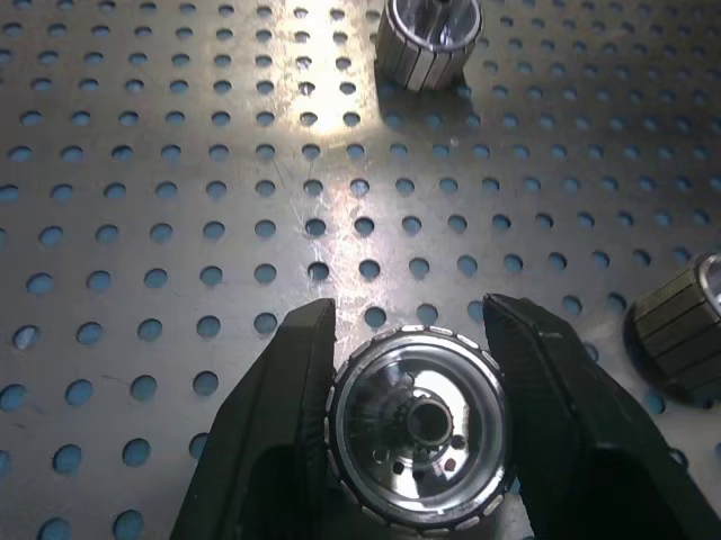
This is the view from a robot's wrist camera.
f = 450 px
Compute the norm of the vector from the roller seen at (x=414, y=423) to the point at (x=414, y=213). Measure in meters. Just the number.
0.080

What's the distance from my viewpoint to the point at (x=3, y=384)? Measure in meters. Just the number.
0.111

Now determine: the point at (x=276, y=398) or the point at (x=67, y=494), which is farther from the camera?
point at (x=67, y=494)

